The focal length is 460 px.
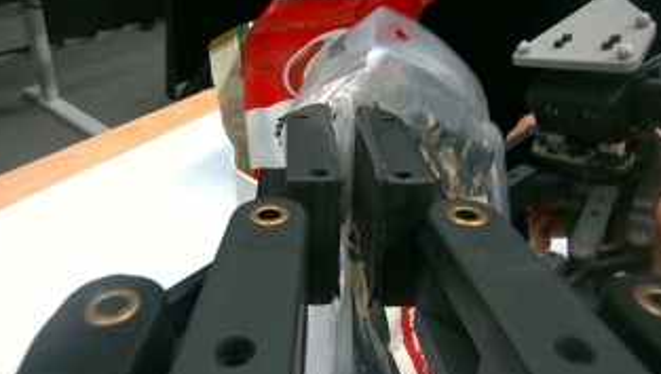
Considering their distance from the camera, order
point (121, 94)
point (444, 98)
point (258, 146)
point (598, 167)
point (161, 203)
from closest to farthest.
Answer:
point (444, 98) → point (598, 167) → point (258, 146) → point (161, 203) → point (121, 94)

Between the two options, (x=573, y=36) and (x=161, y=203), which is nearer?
(x=573, y=36)

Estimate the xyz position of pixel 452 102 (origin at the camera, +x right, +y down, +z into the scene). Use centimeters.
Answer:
(3.5, -2.4, 13.2)

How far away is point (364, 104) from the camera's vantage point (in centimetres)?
12.3

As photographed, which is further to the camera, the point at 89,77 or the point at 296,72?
the point at 89,77

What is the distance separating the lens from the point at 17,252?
35.9cm

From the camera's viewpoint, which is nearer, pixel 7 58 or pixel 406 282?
pixel 406 282

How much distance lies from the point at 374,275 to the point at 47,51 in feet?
6.162

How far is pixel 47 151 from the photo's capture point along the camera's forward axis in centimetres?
149.9

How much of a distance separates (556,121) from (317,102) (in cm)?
16.6

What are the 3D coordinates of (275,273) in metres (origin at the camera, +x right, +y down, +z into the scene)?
(-0.008, 0.012, 0.064)

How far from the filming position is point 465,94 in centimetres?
13.7

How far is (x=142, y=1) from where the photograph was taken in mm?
2375

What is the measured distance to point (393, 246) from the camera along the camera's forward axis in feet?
0.286

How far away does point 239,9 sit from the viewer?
1.307m

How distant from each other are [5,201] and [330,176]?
1.457 feet

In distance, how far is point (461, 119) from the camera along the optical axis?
0.425 ft

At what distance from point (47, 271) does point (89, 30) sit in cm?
226.6

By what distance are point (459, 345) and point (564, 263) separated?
143mm

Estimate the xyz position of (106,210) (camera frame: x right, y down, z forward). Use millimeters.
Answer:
(-205, 21, 412)

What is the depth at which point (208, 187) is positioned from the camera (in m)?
0.464

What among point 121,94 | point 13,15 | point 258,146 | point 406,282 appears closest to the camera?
point 406,282

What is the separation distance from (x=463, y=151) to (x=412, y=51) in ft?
0.116
